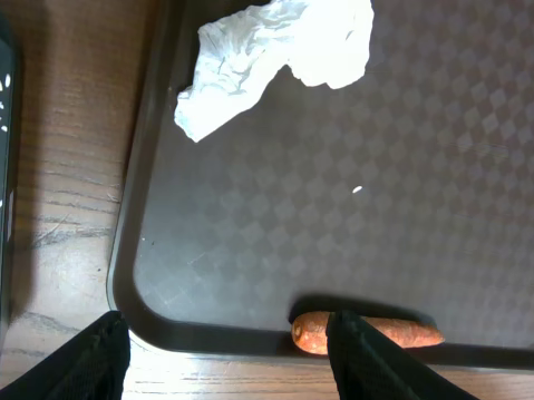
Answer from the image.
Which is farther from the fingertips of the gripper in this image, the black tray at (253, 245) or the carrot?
carrot

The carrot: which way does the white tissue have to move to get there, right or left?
right

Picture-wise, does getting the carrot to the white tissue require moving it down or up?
up

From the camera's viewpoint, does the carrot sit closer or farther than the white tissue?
farther

